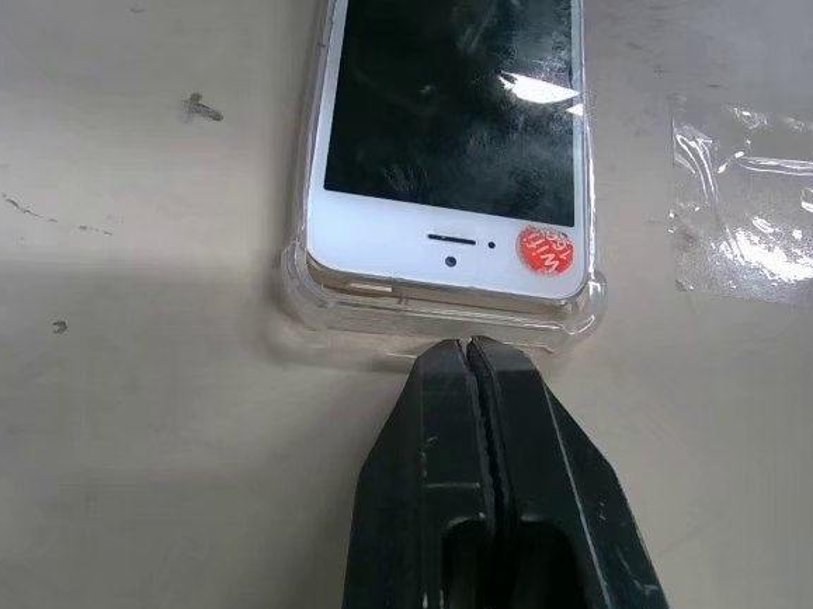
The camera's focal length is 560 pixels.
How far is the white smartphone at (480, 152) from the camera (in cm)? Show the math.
Real span ≈ 5.5 cm
Edge pixels: (313, 152), (586, 152)
Apparent span = 586 - 313 = 273 px
Distance from the camera = focal length * real span / apparent span = 560 * 5.5 / 273 = 11.3 cm
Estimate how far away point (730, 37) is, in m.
0.145
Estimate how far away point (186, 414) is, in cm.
9.3
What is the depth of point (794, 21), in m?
0.153
